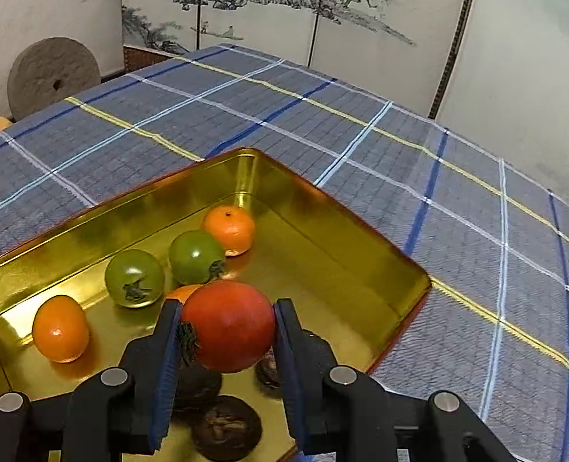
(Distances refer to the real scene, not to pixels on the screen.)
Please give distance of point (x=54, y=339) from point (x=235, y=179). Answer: Roughly 18.6 cm.
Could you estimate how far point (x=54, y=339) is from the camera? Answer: Roughly 15.6 cm.
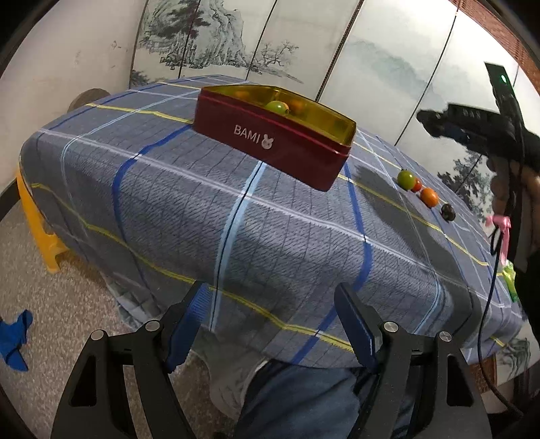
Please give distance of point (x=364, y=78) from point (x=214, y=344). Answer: Roughly 126.0 cm.
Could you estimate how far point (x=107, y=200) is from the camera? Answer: Roughly 14.2 cm.
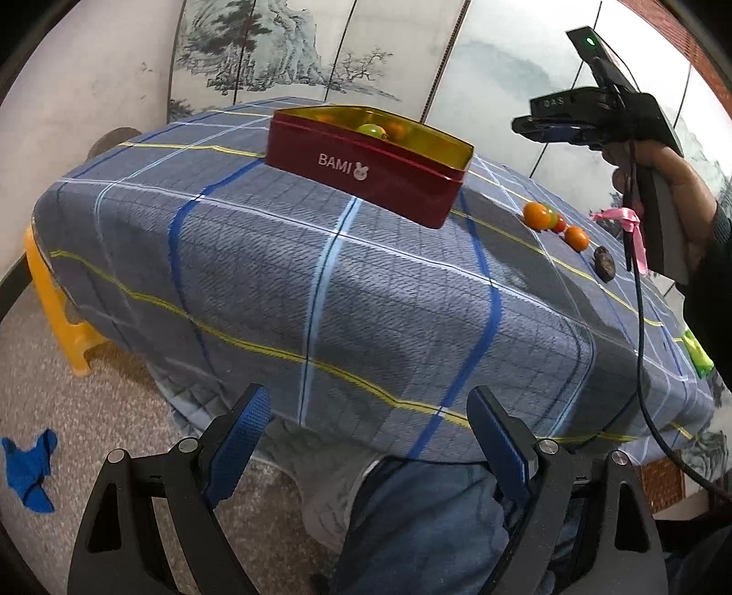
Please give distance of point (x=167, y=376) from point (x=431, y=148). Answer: Roughly 61.5 cm.
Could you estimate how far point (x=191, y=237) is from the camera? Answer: Roughly 14.8 cm.
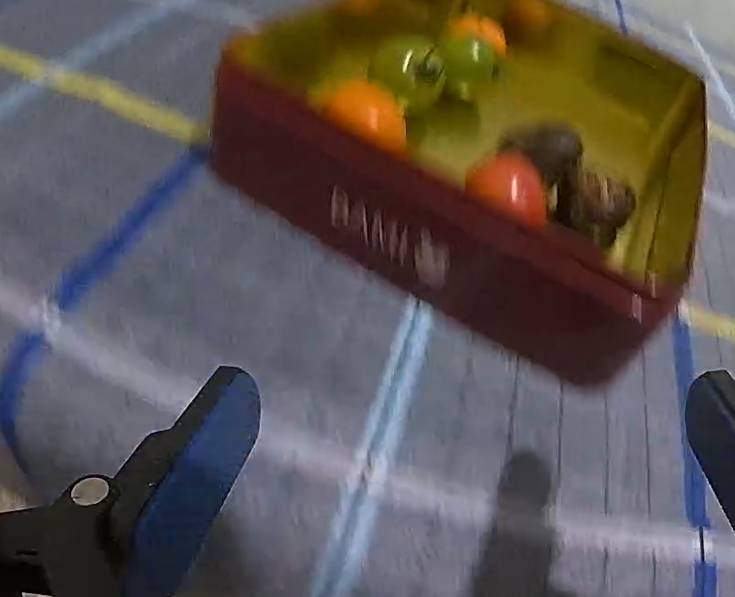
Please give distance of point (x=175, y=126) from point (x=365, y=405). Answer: Roughly 14.8 cm.
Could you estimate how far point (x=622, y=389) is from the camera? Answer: Roughly 18.3 cm.
